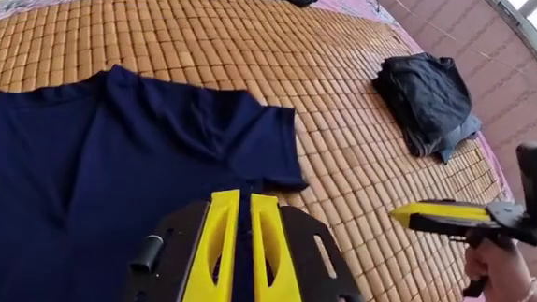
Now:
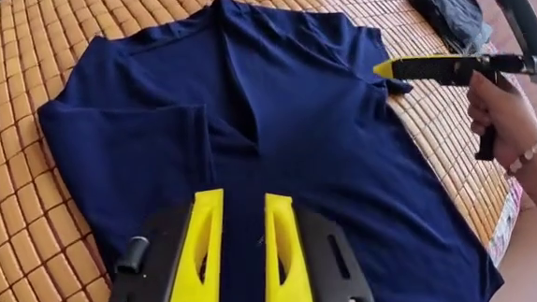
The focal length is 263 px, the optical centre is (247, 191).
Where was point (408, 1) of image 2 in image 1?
[372, 82]
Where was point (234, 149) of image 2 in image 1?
[51, 215]
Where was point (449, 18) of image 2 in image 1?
[417, 105]
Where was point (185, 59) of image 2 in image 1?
[58, 126]
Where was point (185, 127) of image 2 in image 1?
[25, 189]
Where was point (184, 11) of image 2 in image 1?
[88, 77]
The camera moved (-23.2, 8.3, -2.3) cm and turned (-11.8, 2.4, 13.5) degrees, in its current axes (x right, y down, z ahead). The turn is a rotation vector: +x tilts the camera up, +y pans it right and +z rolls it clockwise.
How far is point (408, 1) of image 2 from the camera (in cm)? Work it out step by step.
Same point in image 1: (372, 82)
Lens distortion: too large to triangulate
Depth by eye ~ 55.2 cm
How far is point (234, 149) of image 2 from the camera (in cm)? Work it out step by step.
Same point in image 1: (51, 215)
Lens distortion: too large to triangulate
Depth by eye ~ 28.9 cm
